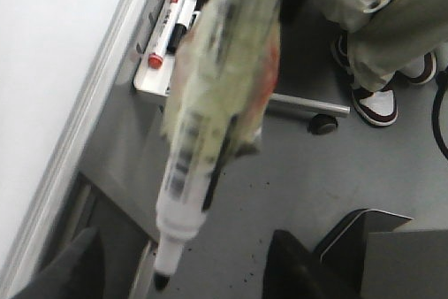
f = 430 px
How far must I push the gripper forward so the fingertips line up with the whiteboard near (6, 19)? (in cm) Roughly is fine. Say it as you would aloud.
=> seventeen centimetres
left or right of the jaws: the whiteboard
=> left
